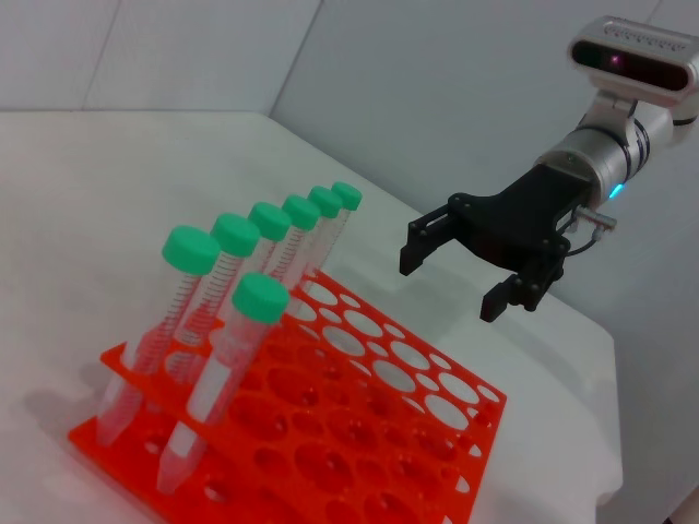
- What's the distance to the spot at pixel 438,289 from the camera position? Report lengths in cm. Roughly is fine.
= 70
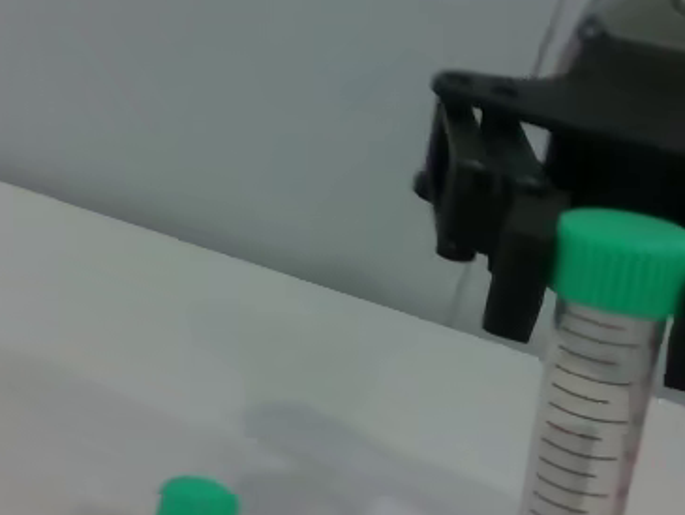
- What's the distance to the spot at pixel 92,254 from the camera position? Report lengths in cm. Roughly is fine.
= 72
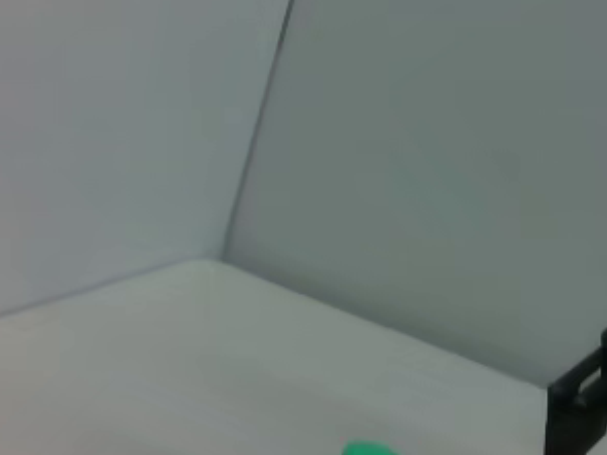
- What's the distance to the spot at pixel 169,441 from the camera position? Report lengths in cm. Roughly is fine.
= 66
